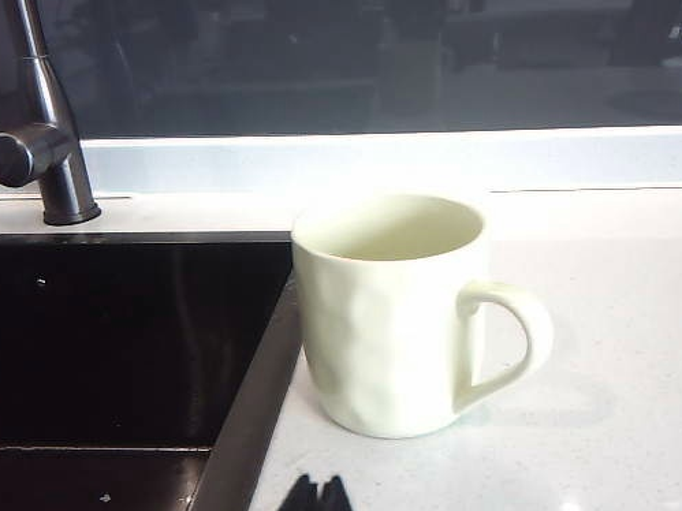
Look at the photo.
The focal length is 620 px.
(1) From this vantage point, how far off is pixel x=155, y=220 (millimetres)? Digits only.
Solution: 574
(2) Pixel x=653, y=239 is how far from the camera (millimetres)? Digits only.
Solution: 470
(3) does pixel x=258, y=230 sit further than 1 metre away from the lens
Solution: nope
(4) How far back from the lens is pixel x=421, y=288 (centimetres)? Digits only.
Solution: 24.4
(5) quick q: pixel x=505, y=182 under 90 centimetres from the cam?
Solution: yep
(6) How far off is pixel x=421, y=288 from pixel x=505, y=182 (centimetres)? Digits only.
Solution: 37.2
